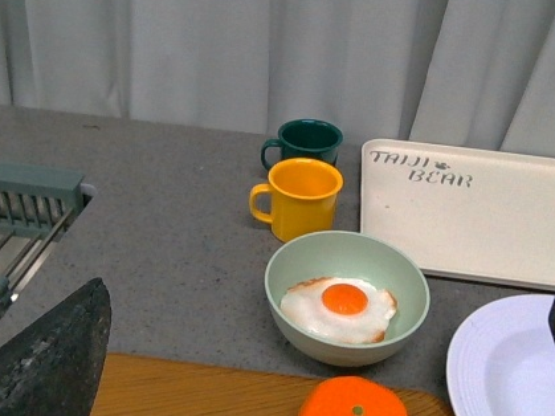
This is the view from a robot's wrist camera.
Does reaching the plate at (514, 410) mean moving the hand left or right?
right
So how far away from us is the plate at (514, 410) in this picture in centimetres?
39.9 cm
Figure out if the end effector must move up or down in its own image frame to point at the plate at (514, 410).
down
